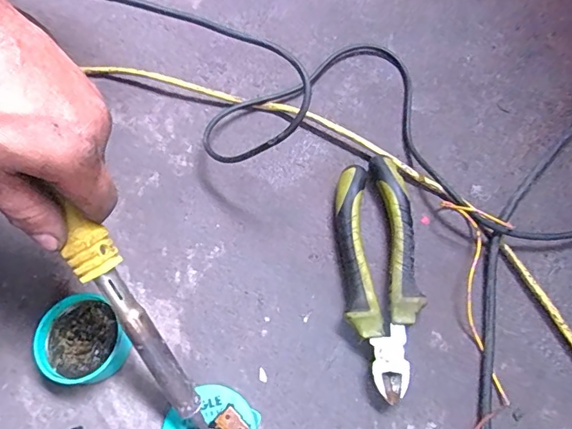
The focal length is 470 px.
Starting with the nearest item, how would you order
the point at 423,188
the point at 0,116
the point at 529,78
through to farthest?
the point at 0,116, the point at 423,188, the point at 529,78

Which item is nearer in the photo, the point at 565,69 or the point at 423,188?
the point at 423,188

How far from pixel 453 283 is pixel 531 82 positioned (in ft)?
0.697

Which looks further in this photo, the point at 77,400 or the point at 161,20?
the point at 161,20

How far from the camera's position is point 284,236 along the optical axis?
375mm

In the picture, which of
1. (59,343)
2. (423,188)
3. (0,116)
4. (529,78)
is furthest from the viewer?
(529,78)

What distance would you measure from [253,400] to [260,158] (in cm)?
19.4

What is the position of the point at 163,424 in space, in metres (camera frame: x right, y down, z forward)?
(-0.084, 0.144, 0.319)

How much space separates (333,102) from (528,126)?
17.1 centimetres

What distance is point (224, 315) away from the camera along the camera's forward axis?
1.156 ft

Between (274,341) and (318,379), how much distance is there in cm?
4.1

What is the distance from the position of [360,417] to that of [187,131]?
10.73 inches

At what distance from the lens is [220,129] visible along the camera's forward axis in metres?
0.411

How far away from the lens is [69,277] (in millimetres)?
368

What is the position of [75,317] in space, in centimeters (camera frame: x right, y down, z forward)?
(-15.3, 7.5, 33.8)

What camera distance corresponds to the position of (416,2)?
0.464 m

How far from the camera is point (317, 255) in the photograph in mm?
366

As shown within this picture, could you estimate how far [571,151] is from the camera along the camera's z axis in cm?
39.5

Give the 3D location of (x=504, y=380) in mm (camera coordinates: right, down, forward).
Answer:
(153, 116, 326)

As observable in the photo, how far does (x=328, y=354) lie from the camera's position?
13.31 inches

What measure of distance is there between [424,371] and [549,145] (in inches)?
8.75

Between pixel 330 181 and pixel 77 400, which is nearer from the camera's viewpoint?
pixel 77 400

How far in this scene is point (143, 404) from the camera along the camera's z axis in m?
0.330
